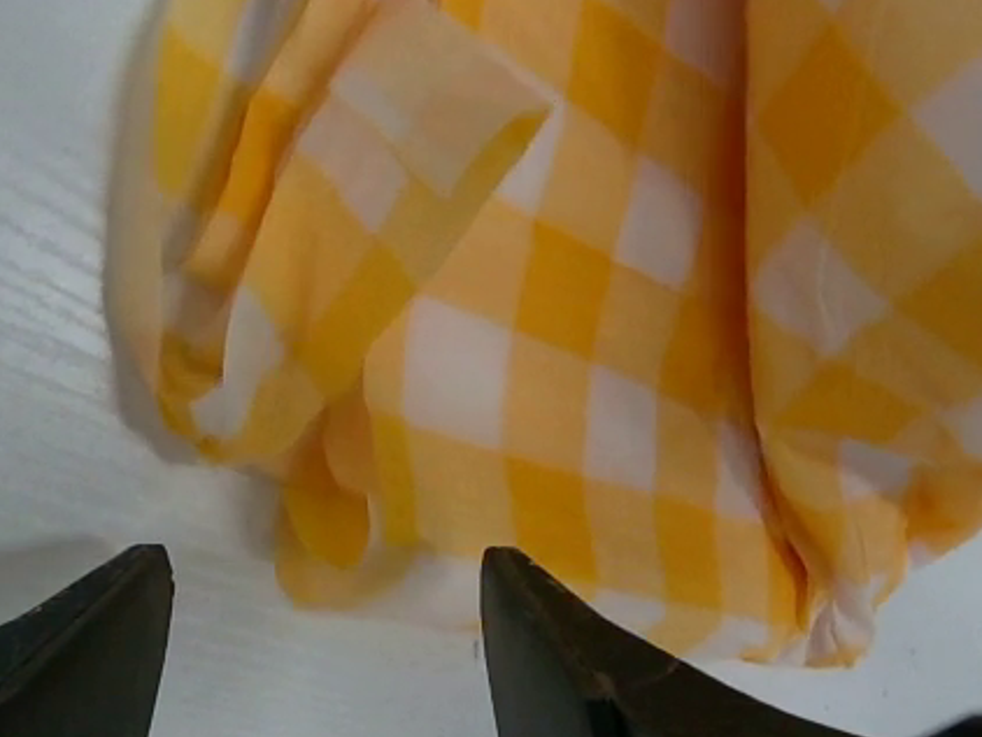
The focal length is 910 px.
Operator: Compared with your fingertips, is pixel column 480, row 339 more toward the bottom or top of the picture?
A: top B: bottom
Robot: A
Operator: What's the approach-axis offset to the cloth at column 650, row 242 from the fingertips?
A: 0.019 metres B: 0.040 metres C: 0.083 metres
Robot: C
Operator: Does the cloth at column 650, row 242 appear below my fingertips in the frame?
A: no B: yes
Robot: A
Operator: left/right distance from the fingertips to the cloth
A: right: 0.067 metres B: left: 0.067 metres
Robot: A
